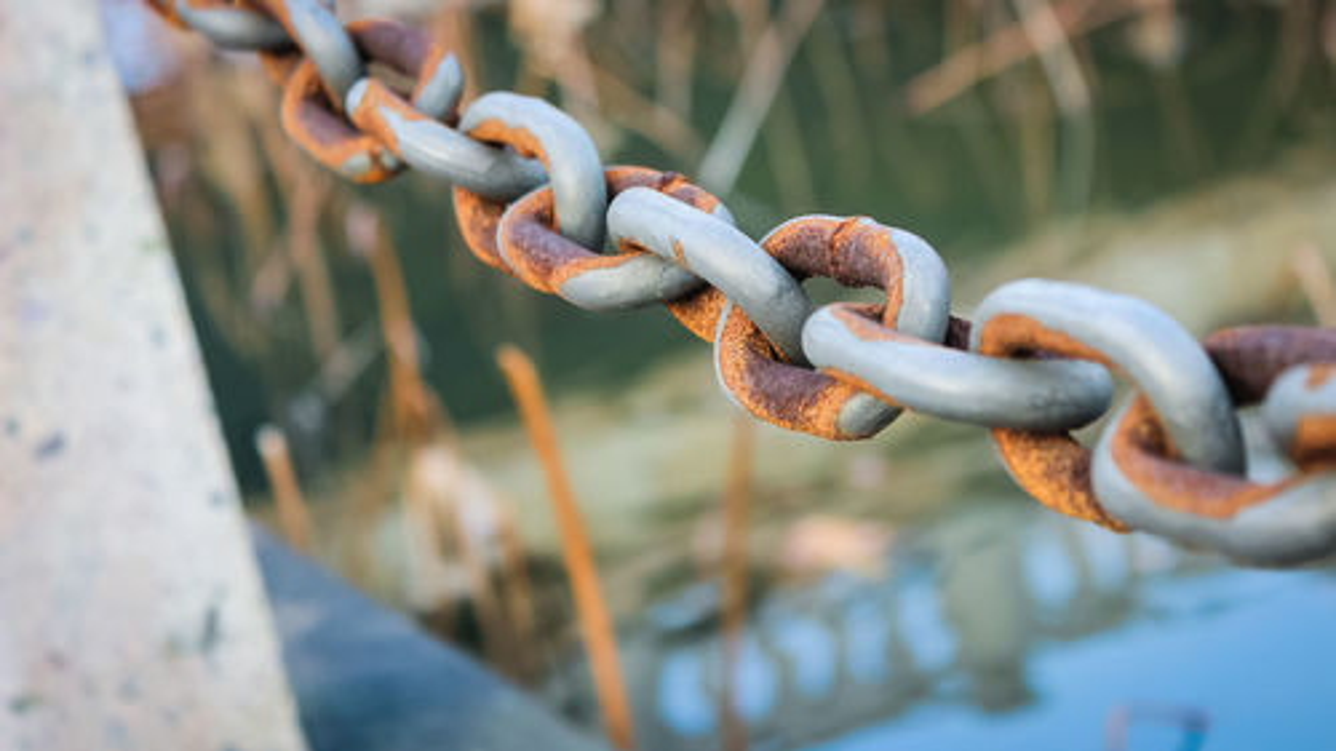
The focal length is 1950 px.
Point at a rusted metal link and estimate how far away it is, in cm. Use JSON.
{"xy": [955, 375], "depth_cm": 34.5}
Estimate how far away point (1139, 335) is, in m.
0.330
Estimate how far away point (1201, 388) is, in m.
0.327
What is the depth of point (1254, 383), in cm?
33.2
